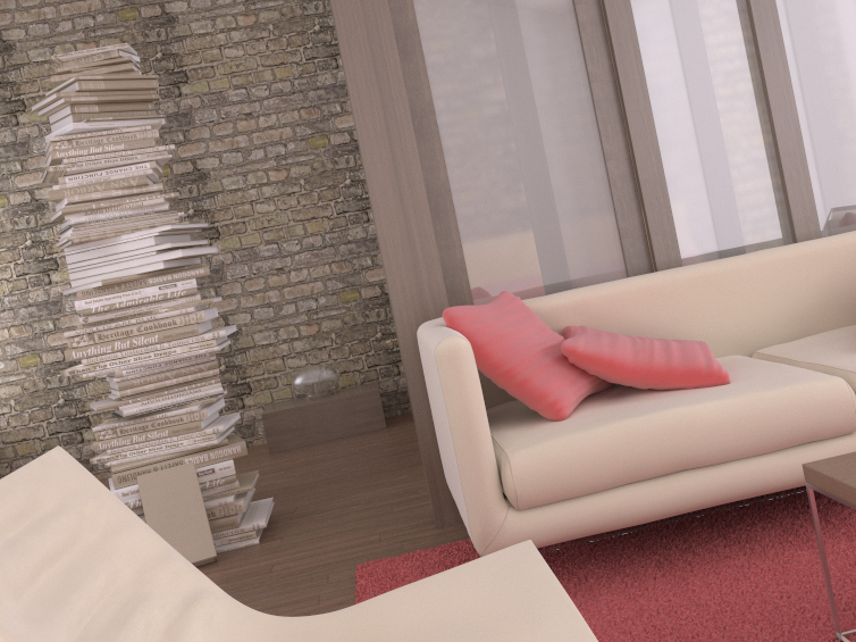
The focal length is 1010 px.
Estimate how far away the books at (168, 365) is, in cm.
416.7
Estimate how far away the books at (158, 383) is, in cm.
416.8
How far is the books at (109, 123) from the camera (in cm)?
421.1
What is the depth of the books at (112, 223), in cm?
417.8
